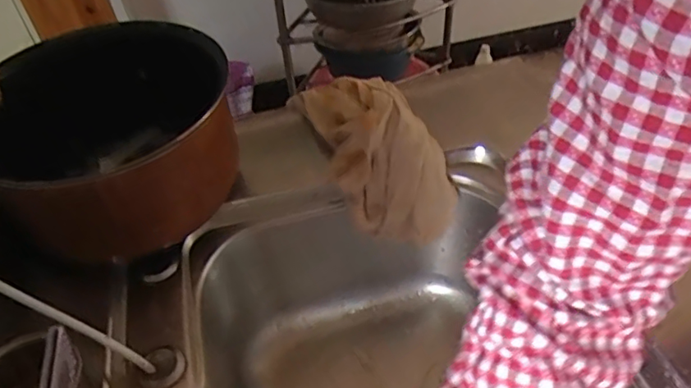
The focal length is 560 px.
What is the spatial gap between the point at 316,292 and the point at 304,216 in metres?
0.113

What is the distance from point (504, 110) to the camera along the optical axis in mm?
1997

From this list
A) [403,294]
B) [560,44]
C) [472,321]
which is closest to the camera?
[472,321]

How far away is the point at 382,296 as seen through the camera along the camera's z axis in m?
0.653

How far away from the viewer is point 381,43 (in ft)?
4.527

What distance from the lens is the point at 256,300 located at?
607mm

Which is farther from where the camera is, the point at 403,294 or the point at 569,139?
the point at 403,294

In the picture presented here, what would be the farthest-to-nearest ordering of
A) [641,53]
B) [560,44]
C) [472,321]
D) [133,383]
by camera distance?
1. [560,44]
2. [133,383]
3. [472,321]
4. [641,53]

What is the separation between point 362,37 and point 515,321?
3.596ft

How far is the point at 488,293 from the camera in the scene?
1.155 feet

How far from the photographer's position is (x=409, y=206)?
1.832 ft

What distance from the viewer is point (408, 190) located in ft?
1.817

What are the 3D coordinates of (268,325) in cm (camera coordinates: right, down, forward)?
(-8.6, 14.6, 62.3)

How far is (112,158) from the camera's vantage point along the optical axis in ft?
1.866

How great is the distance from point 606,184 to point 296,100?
1.362ft

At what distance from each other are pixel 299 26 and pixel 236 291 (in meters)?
1.024

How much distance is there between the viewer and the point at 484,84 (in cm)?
192.5

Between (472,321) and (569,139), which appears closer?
(569,139)

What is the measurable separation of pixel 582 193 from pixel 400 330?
41.0cm

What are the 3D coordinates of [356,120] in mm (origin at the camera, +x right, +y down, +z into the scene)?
(11, -76, 566)

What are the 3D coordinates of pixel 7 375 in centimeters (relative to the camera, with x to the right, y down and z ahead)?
(-24.3, 13.0, 39.9)

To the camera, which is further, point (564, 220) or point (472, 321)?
point (472, 321)

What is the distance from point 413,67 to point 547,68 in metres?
0.712
